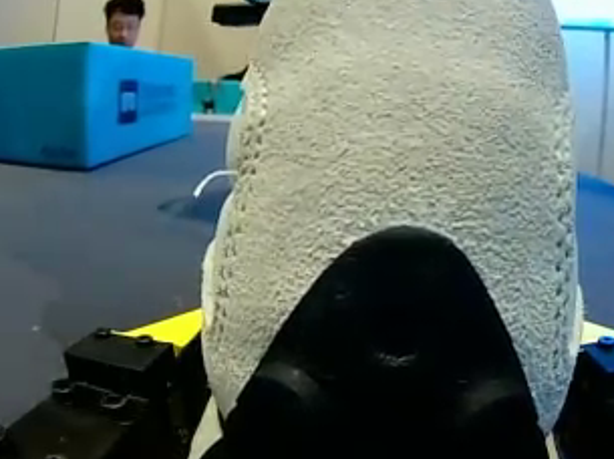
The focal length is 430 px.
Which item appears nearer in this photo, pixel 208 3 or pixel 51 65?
pixel 51 65

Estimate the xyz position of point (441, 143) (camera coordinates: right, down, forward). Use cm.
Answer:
(2.0, -1.2, 5.9)

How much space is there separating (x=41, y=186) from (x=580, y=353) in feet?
1.44

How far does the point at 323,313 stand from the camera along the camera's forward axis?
5.8 centimetres

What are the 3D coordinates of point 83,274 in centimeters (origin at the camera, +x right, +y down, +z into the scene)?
(-12.3, 2.9, 21.1)

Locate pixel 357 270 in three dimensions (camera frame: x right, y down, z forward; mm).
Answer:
(7, 6, 58)

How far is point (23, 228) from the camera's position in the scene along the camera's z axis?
0.850 feet

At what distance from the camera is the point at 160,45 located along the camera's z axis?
2.58 metres

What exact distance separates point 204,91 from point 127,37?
45.0 centimetres

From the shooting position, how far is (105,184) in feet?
1.29

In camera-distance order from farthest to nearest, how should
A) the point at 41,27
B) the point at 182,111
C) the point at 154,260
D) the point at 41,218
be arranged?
the point at 41,27 > the point at 182,111 > the point at 41,218 > the point at 154,260

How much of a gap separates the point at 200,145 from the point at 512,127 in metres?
0.63

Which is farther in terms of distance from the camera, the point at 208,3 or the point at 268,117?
the point at 208,3

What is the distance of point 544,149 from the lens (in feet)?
0.19

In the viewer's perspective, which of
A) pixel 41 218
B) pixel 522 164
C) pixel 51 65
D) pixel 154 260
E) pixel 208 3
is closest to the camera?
pixel 522 164

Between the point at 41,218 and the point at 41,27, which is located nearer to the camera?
the point at 41,218

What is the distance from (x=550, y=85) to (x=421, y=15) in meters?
0.03

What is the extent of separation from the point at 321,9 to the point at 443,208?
40mm

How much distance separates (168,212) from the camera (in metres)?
0.33

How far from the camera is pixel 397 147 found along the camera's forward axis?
60mm

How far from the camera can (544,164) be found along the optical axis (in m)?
0.06

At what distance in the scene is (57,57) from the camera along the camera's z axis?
15.24 inches

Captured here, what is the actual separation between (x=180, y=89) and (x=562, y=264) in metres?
0.72
